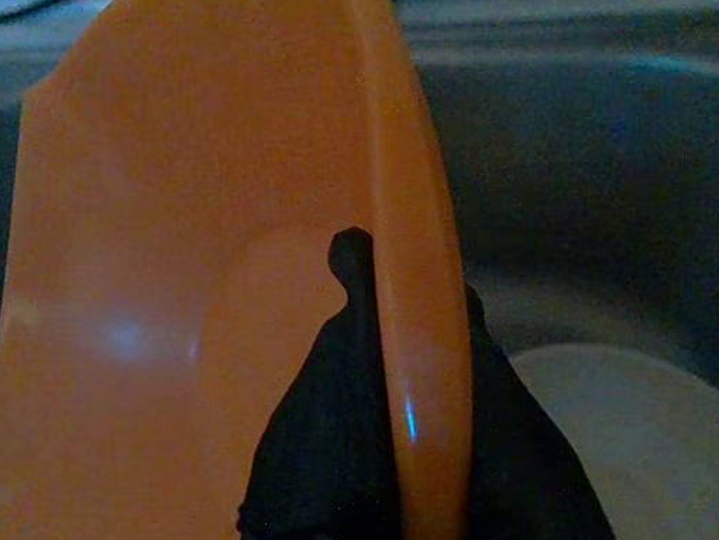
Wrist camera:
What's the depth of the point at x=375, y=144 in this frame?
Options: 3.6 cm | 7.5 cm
7.5 cm
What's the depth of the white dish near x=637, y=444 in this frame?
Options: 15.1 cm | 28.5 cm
28.5 cm
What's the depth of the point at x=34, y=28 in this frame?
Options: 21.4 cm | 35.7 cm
35.7 cm
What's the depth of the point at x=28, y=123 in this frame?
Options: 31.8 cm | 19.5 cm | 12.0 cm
19.5 cm
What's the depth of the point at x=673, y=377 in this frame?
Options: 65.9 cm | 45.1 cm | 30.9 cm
30.9 cm
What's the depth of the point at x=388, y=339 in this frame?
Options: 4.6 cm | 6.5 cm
6.5 cm
